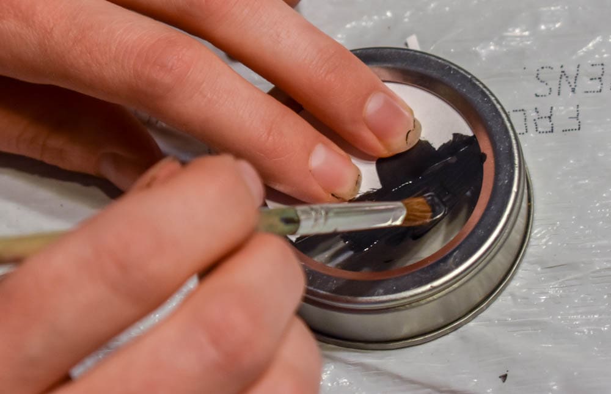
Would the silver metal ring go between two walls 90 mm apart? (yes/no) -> Yes.
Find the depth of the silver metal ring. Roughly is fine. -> About 200 mm.
